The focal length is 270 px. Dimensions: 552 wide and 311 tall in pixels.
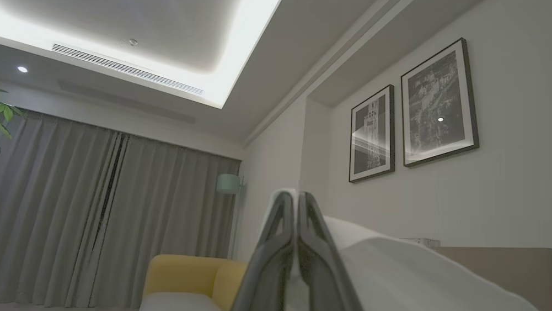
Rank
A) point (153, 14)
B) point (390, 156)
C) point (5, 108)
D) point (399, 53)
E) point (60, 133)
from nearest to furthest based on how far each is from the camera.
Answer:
point (390, 156) → point (399, 53) → point (153, 14) → point (5, 108) → point (60, 133)

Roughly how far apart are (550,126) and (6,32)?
4.05 metres

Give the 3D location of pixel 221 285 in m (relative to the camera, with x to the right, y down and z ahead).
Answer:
(-0.465, 1.123, 2.265)

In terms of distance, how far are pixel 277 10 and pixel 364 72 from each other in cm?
77.1

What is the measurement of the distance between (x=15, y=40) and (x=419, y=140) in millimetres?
3581

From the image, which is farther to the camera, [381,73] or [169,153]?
[169,153]

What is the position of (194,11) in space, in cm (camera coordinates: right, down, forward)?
(-63.9, -113.4, 225.5)

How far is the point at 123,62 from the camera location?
2921mm

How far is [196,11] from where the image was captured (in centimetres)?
226.2

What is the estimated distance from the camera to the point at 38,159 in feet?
10.10

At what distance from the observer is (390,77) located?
188.9cm

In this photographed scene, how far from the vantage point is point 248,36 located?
240.5cm

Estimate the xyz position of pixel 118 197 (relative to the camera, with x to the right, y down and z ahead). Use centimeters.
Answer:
(-187.9, 50.5, 328.8)

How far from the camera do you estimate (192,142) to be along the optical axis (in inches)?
150.15

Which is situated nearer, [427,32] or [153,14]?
[427,32]

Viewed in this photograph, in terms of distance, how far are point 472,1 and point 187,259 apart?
2.96m

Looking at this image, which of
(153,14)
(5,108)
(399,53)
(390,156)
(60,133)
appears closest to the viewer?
(390,156)

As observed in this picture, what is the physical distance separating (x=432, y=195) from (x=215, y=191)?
2.97m

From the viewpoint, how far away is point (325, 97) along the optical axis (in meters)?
2.41

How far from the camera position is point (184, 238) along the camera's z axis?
3.44m

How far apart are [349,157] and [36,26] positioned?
9.889 feet

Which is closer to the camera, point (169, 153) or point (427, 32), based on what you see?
point (427, 32)

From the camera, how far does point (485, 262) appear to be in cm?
76.5
